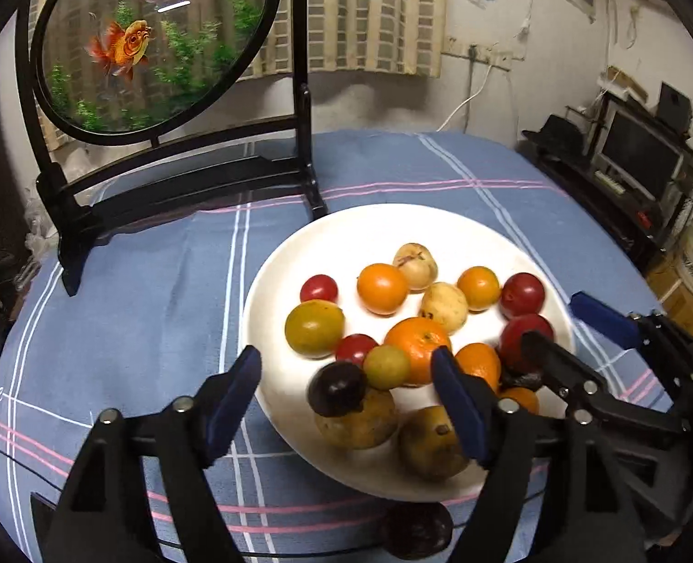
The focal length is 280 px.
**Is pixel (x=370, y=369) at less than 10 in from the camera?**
Yep.

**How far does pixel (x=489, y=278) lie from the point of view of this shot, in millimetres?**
About 201 mm from the camera.

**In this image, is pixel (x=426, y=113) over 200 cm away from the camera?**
Nope.

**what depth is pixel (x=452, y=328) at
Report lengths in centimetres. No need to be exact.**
About 19 cm from the camera.

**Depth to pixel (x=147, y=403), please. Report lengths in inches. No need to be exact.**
About 6 in.

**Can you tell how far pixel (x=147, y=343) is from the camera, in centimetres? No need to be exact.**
19 cm, roughly.

